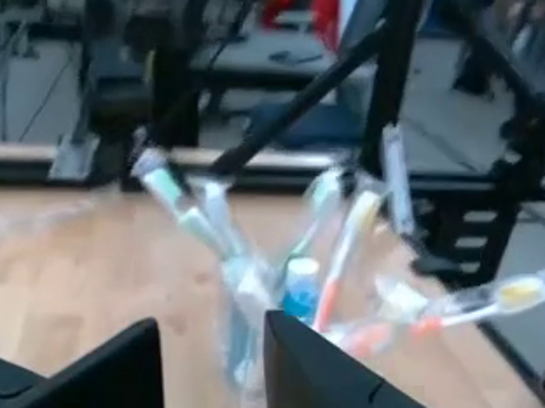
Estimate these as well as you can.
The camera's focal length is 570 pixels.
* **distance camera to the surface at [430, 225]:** 0.897 meters
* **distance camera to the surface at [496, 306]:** 0.380 meters
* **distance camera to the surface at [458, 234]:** 0.894 meters
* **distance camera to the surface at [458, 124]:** 4.190 meters
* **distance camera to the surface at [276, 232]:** 0.713 meters
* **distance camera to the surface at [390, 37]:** 0.751 meters
